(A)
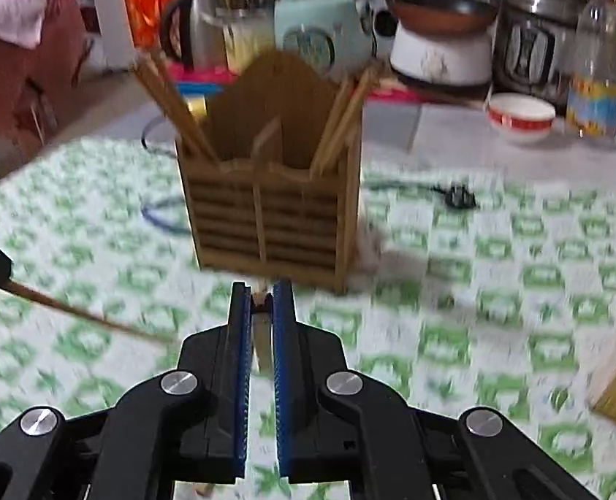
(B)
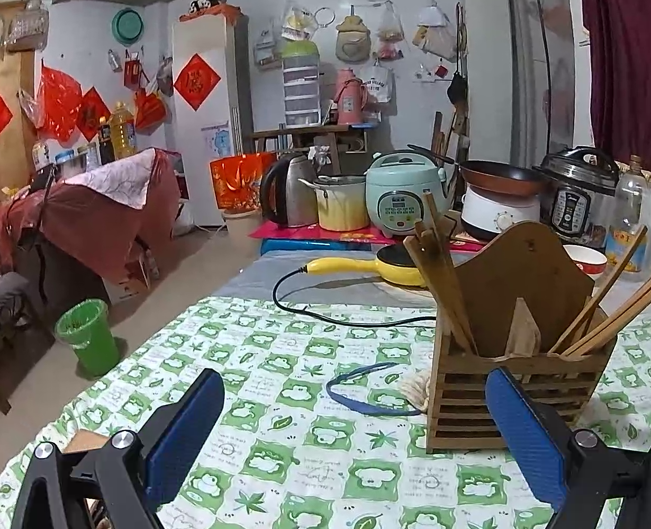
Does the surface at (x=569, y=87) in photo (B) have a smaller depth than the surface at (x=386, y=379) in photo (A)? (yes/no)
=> no
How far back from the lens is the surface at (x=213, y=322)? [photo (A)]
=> 369 mm
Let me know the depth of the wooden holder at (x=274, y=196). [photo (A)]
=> 360 mm
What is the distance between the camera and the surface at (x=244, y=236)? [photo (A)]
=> 392 mm
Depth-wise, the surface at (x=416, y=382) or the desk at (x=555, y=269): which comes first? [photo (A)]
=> the surface at (x=416, y=382)
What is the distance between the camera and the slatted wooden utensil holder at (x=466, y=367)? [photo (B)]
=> 206 mm
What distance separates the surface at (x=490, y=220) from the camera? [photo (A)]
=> 482 mm
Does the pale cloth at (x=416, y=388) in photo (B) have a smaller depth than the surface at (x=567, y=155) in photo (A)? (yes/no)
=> yes
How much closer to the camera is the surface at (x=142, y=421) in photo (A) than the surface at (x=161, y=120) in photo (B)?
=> 2367 mm
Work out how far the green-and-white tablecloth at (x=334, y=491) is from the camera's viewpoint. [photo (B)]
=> 219 mm
